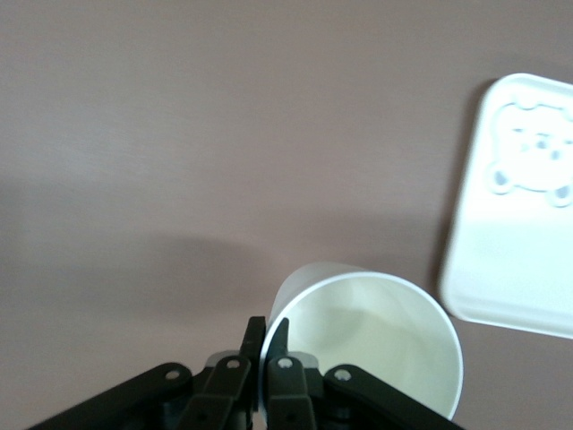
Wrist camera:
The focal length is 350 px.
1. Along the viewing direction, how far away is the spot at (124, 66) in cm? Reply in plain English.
Looking through the camera, the spot at (124, 66) is about 28.0 cm away.
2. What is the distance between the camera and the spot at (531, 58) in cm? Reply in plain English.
The distance from the camera to the spot at (531, 58) is 30.8 cm.
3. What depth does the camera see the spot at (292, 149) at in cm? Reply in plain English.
Along the camera's viewing axis, the spot at (292, 149) is 29.6 cm out.
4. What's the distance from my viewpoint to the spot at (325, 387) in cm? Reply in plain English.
The spot at (325, 387) appears at a camera distance of 11.2 cm.
